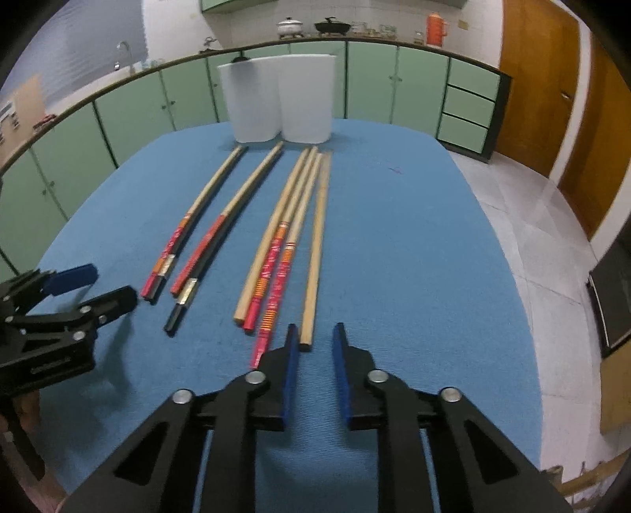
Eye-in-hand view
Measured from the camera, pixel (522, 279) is 749 millimetres away.
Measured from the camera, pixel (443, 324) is 130 millimetres away.
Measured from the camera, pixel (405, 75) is 1209 millimetres away.
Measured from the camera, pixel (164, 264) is 160 millimetres away.
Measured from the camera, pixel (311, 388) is 111 millimetres away.
